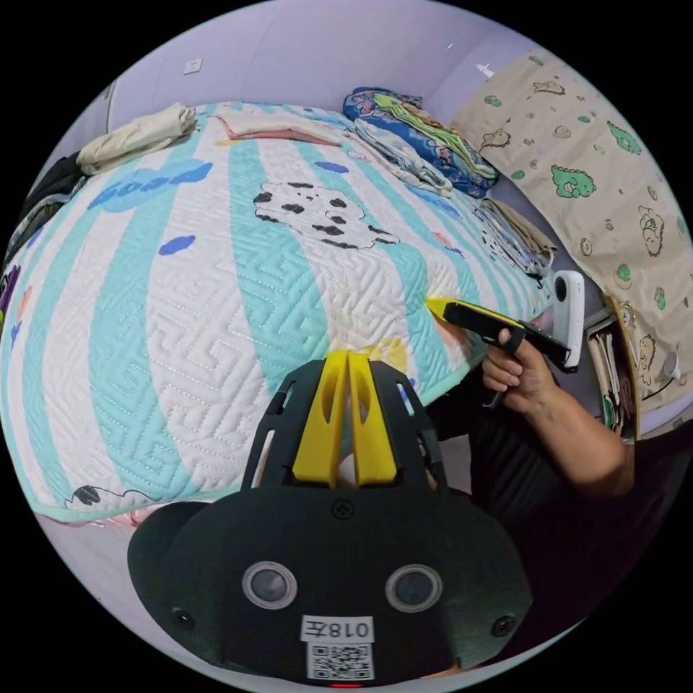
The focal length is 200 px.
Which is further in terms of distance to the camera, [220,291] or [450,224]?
[450,224]

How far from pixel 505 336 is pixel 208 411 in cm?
40.8

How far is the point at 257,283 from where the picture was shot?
8.70 inches

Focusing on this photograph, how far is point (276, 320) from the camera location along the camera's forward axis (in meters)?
0.218

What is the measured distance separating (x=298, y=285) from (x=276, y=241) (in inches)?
3.52

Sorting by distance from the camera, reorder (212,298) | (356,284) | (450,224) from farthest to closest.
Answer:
(450,224) > (356,284) > (212,298)

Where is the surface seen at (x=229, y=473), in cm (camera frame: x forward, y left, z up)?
(16.2, 12.1, -12.1)

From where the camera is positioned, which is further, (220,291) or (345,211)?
(345,211)

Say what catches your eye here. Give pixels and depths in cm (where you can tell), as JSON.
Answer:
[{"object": "beige folded garment", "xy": [137, 133]}, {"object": "dinosaur-print curtain", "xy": [599, 180]}, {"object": "bed", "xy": [180, 303], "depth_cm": 17.8}]

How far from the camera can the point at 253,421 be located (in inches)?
7.31

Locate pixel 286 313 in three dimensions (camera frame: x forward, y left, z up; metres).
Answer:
(0.224, 0.073, 0.045)

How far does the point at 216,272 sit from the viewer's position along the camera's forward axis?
0.205 m

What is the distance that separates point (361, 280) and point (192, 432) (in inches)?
11.06

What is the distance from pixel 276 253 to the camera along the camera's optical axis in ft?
0.808

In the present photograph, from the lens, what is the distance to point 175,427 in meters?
0.146

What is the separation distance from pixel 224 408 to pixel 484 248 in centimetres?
107.9

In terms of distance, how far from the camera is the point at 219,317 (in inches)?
7.60

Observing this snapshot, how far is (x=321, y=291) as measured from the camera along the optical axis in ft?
0.817
